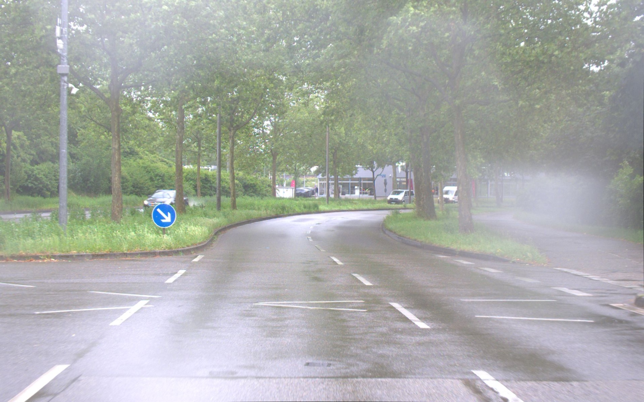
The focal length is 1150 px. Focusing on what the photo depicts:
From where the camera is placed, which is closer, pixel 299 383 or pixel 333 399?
pixel 333 399

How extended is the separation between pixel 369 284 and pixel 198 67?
22.1 metres

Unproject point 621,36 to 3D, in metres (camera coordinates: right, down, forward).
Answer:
(9.12, -4.84, 34.70)

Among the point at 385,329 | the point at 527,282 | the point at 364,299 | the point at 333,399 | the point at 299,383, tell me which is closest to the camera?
the point at 333,399

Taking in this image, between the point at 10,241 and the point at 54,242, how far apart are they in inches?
38.9

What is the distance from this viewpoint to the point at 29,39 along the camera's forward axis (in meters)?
34.5

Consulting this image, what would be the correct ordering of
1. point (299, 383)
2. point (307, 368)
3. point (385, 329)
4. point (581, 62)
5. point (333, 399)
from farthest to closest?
point (581, 62) > point (385, 329) > point (307, 368) > point (299, 383) > point (333, 399)

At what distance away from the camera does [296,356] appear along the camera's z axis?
10513 mm

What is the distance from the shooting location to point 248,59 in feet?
136

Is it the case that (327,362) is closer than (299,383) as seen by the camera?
No

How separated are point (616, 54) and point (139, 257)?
615 inches

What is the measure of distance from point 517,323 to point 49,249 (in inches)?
566

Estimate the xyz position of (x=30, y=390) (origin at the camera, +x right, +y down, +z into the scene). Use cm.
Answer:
(-213, 142, 846)

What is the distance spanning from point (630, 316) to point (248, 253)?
559 inches

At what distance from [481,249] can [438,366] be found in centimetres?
2055

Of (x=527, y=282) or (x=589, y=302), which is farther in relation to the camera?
(x=527, y=282)

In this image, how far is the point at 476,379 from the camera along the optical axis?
9.29m

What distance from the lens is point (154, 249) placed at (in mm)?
25906

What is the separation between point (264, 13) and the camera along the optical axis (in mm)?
38116

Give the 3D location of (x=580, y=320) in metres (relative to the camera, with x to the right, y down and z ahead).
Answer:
(3.15, 1.49, 13.92)

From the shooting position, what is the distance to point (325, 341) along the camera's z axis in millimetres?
11383

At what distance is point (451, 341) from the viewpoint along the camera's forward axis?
11.7 meters

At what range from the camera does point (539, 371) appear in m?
9.80
